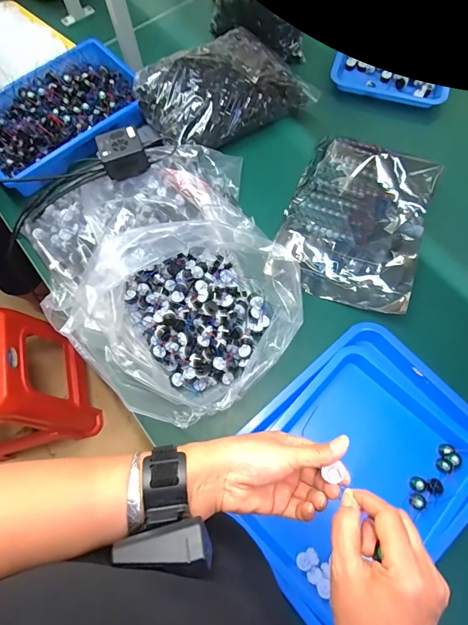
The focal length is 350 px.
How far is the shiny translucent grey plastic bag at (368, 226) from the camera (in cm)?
66.8
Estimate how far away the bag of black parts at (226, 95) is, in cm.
75.0
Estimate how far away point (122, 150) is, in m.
0.618
